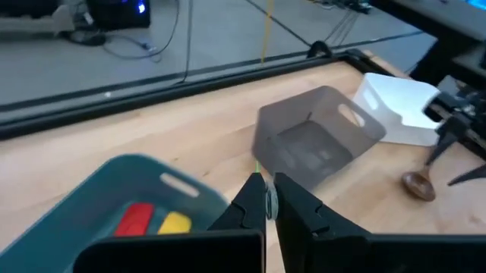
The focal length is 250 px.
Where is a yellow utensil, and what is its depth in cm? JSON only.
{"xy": [175, 222], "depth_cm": 29.2}
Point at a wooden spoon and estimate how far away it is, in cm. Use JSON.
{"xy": [418, 184], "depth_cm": 44.8}
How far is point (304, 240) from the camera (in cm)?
6.2
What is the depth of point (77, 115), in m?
0.35
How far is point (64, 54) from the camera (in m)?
1.69
